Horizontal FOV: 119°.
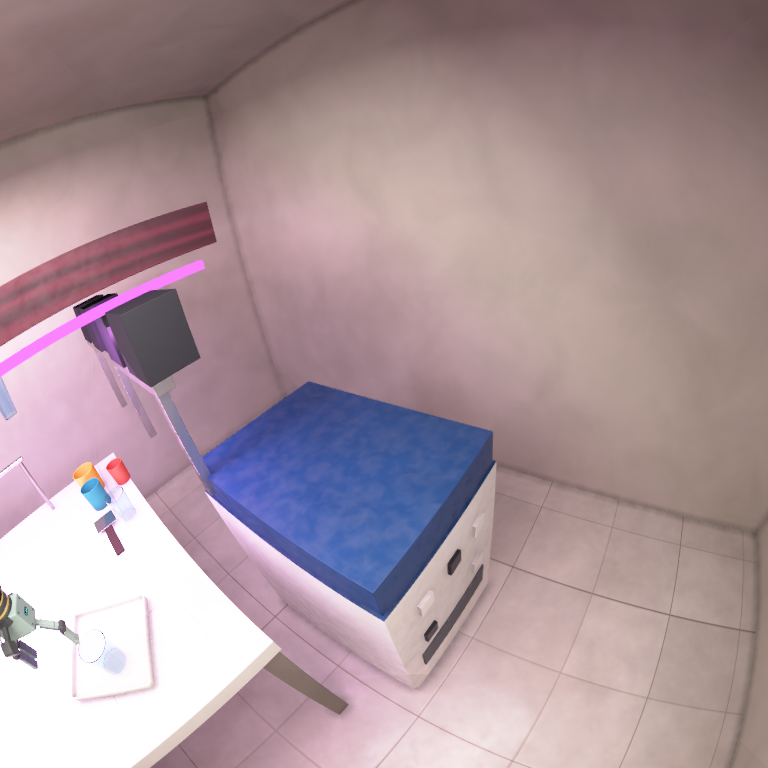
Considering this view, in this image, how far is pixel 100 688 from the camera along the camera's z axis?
17.79 inches

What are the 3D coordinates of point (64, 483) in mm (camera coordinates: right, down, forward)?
(-2087, 650, 1723)

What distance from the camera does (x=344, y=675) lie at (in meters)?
1.170

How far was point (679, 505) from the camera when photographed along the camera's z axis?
4.650 feet

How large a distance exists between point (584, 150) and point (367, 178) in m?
1.027

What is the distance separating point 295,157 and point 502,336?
1.512 metres

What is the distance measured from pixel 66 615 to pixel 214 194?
8.588 ft

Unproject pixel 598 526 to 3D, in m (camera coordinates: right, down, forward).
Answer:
(1.081, 0.718, 1.556)

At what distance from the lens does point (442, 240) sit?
1.588 metres

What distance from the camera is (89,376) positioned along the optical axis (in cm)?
181.7

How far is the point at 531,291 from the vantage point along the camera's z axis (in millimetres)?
1458

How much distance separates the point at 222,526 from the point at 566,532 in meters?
1.922

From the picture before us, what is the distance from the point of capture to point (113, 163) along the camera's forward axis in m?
1.593

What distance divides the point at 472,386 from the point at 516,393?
9.72 inches

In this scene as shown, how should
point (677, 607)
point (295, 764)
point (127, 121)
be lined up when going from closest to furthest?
point (295, 764) < point (677, 607) < point (127, 121)

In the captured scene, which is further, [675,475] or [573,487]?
[573,487]

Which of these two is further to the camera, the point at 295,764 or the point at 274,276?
the point at 274,276

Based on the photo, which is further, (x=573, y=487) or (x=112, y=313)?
(x=573, y=487)

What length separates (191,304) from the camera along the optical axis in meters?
2.332

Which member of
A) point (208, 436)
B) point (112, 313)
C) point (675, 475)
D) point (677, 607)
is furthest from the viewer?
point (208, 436)

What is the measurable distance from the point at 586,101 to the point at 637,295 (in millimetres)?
762

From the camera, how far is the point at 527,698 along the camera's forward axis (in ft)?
3.136

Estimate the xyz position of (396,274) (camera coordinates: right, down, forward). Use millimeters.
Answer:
(64, -561, 1842)
